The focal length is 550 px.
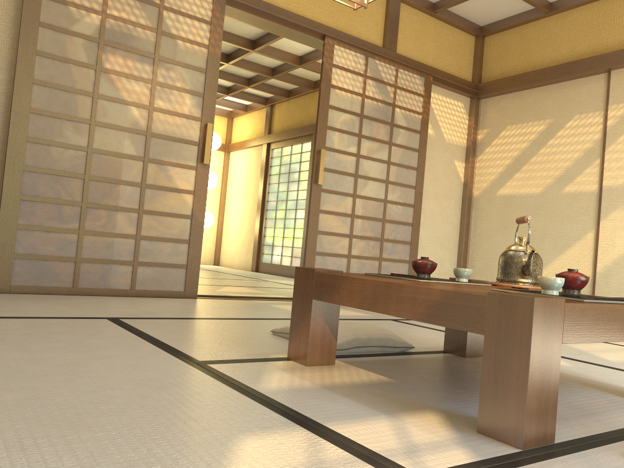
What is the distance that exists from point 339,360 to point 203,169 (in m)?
2.34

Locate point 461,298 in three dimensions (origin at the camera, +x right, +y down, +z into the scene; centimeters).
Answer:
(39, 17, 144)

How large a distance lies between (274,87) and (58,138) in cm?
572

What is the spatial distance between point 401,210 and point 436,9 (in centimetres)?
204

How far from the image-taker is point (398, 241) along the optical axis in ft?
17.1

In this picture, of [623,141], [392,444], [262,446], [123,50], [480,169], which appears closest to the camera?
[262,446]

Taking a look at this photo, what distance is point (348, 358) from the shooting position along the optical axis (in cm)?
220

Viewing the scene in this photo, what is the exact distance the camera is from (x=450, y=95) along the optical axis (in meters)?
5.74

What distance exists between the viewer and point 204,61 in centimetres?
405

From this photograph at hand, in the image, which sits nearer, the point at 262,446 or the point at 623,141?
the point at 262,446

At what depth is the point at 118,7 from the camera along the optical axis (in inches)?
145

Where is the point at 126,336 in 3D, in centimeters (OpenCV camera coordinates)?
(-75, 42, 223)

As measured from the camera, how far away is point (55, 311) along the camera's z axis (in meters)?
2.74

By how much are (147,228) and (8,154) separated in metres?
0.96

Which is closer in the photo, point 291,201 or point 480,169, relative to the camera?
point 480,169

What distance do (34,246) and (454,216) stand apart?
13.2 ft

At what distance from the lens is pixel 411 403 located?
1.59 meters

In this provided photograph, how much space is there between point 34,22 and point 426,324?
313cm

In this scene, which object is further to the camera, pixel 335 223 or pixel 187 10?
pixel 335 223

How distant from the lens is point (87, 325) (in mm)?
2420

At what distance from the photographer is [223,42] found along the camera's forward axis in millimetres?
6800

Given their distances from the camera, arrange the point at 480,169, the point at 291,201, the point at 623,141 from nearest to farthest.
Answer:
the point at 623,141
the point at 480,169
the point at 291,201

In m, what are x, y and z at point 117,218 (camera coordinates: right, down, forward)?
(-1.31, -0.11, 3.72)
